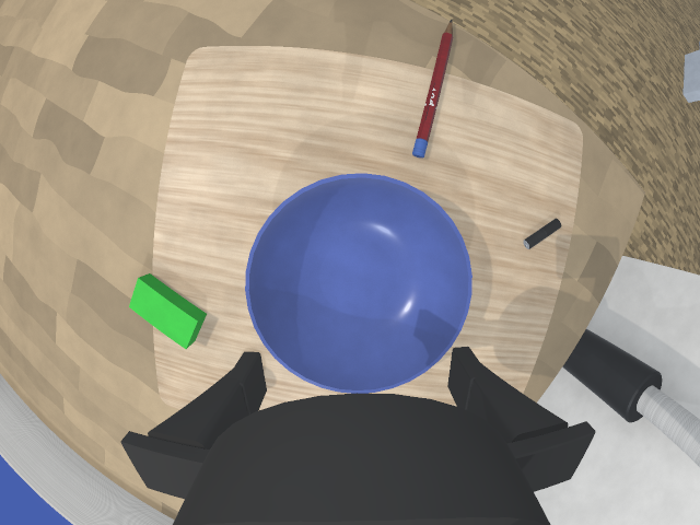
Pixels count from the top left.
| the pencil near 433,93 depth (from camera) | 9.0in |
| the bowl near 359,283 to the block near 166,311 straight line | 7.1in |
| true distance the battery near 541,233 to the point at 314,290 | 8.5in |
